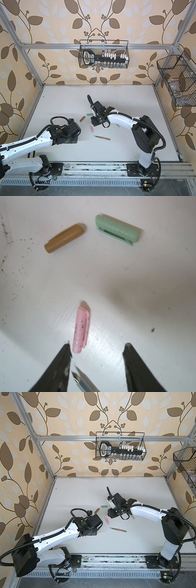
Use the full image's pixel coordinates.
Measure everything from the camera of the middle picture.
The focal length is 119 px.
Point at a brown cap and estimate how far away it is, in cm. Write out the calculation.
Position in the image: (64, 238)
Edge pixels: (44, 249), (85, 225)
Size in the image = sqrt((85 - 44)^2 + (249 - 225)^2) = 48 px
Physical size ≈ 6.4 cm
Distance from the camera = focal length * physical size / size in the image = 119 * 6.4 / 48 = 15.9 cm
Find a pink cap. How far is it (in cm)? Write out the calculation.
Position in the image: (81, 328)
Edge pixels: (78, 353), (84, 308)
Size in the image = sqrt((84 - 78)^2 + (353 - 308)^2) = 45 px
Physical size ≈ 6.3 cm
Distance from the camera = focal length * physical size / size in the image = 119 * 6.3 / 45 = 16.7 cm
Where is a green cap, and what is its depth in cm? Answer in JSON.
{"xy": [117, 229], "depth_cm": 14.4}
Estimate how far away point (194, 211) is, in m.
0.136
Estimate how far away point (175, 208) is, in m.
0.140
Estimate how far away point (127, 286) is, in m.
0.153
